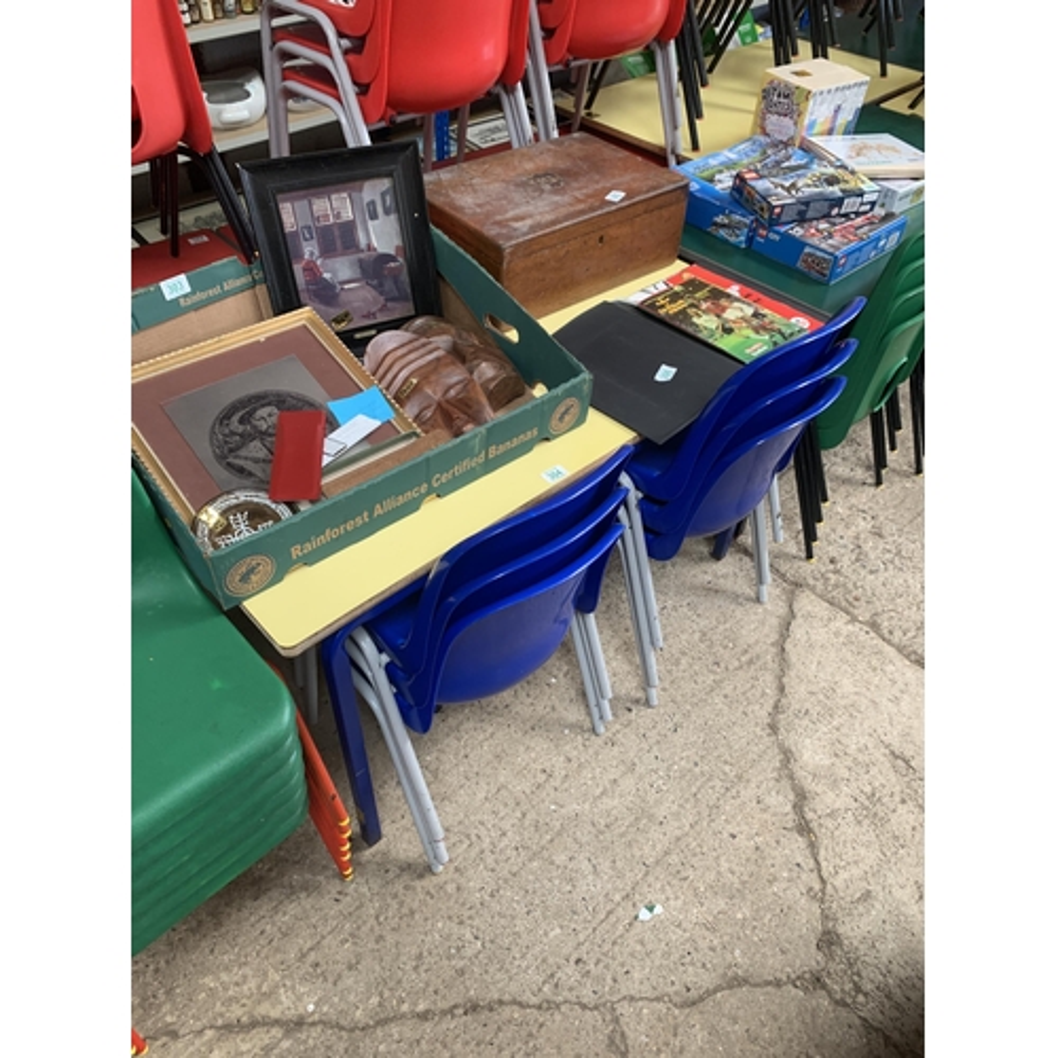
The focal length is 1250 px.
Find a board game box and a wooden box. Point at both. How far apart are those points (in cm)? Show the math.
Board game box: at (724, 312), depth ≈ 199.5 cm
Wooden box: at (561, 216), depth ≈ 193.3 cm
Offset in the image plane ≈ 29.6 cm
Depth offset = 199.5 − 193.3 = 6.2 cm
Straight-line distance = √(offset in the image plane² + depth offset²) = √(29.6² + 6.2²) = 30.2 cm
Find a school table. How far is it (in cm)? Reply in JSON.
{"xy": [417, 555], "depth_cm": 157.1}
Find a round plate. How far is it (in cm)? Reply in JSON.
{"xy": [235, 517], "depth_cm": 155.1}
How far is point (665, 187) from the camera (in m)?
2.036
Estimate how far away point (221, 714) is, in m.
1.474
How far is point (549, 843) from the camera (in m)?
1.831
